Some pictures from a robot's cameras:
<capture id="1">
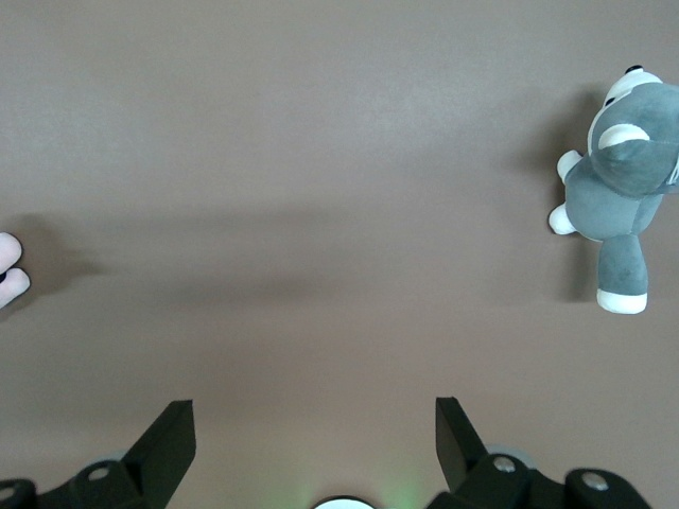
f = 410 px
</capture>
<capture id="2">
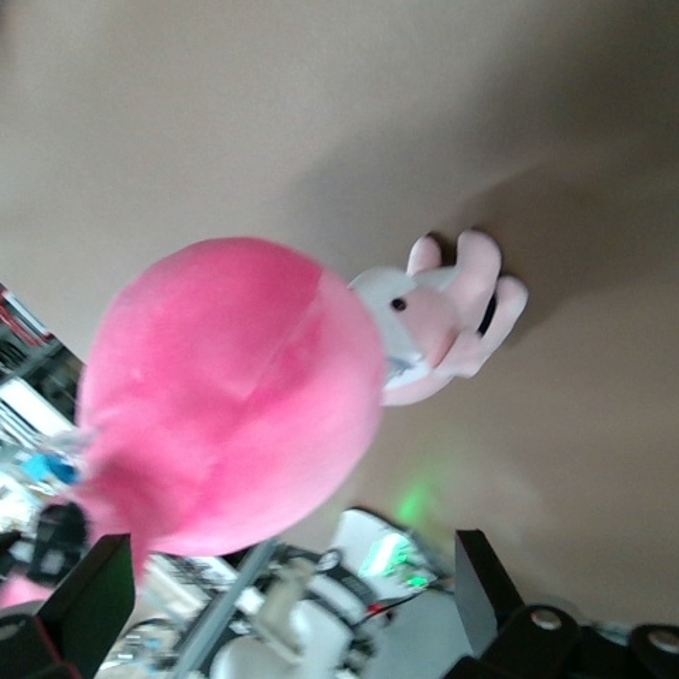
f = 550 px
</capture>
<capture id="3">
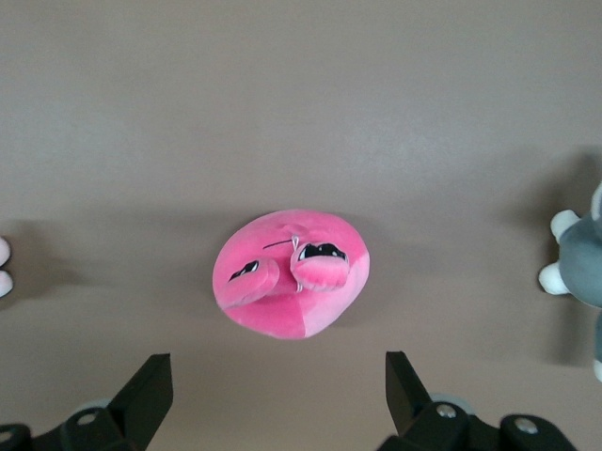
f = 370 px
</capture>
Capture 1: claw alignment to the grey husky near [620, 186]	right by 314 mm / up by 103 mm
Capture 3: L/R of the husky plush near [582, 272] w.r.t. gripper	right
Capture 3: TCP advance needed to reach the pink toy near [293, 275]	191 mm
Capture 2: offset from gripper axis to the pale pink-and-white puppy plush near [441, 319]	right by 97 mm / up by 47 mm
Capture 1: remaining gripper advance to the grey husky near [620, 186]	285 mm
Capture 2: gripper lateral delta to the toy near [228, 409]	left by 42 mm
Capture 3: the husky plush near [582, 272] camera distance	417 mm
